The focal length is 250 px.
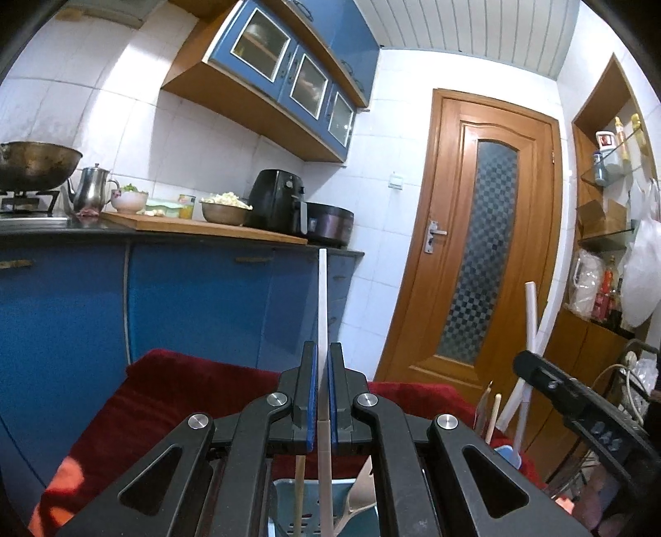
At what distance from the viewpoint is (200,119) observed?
2.766 feet

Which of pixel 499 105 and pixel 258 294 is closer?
pixel 258 294

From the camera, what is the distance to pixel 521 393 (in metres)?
1.03

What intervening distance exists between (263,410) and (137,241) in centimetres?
47.5

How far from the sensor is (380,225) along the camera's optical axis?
142.8 centimetres

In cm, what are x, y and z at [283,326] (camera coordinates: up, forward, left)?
(-16.9, 96.0, 15.7)

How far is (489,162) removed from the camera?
111.4 cm

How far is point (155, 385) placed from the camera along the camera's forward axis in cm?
27.4

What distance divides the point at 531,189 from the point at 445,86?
841 mm

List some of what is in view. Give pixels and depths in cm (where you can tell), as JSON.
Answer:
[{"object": "wooden door", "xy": [488, 248], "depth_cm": 117.6}, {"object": "wooden stick", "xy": [298, 492], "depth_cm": 10.2}, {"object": "black air fryer", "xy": [277, 203], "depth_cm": 102.8}, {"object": "pale blue slotted holder", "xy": [289, 512]}, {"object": "wok", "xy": [37, 163]}, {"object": "red cloth", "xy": [174, 393], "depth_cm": 27.5}]

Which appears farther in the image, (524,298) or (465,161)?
(465,161)

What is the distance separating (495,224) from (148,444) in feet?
5.11

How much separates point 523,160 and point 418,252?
88.8 centimetres

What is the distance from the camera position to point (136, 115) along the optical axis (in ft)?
1.94

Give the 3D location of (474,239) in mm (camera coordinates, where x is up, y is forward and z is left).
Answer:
(236, 1208, -812)

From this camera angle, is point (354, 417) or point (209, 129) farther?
point (209, 129)

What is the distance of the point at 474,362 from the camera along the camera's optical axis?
1.24m

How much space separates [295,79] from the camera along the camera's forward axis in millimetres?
842
